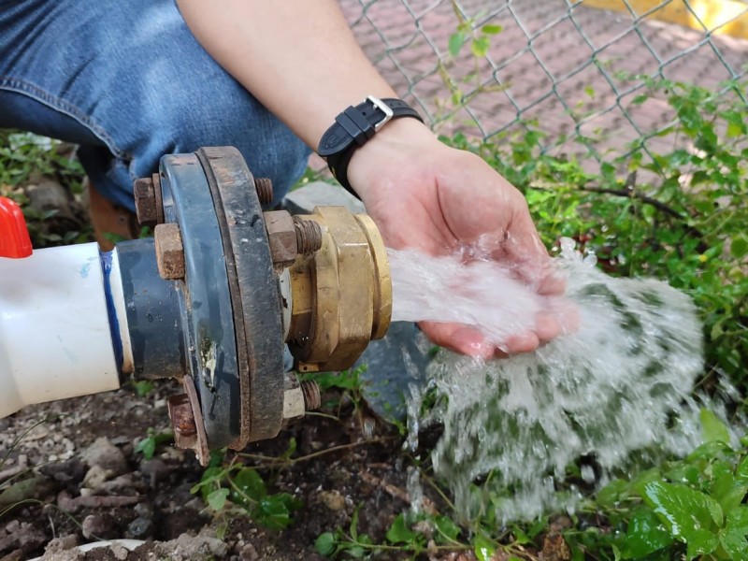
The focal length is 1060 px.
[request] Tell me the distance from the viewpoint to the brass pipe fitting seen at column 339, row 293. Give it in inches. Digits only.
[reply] 21.1
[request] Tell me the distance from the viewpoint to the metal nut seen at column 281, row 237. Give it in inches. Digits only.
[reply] 19.6
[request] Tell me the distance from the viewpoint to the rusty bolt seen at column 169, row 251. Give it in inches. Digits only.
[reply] 19.1
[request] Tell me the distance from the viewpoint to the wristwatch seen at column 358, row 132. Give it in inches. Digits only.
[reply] 28.0
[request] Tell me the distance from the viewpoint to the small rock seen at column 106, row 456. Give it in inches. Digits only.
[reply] 28.1
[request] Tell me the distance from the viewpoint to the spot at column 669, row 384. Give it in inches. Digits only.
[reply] 29.3
